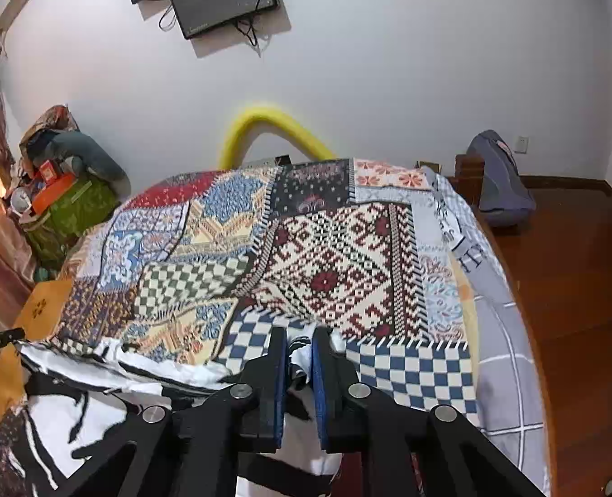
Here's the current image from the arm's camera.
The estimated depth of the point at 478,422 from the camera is 180 mm.
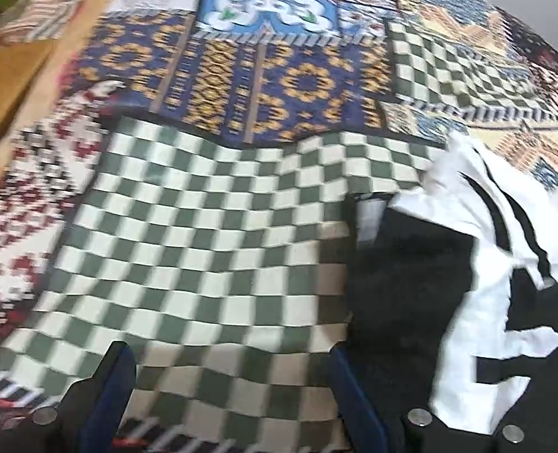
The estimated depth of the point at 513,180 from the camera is 157 mm.
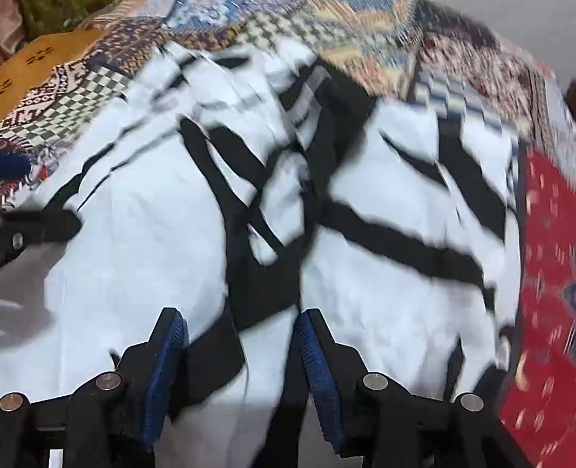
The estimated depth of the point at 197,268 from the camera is 122 mm.
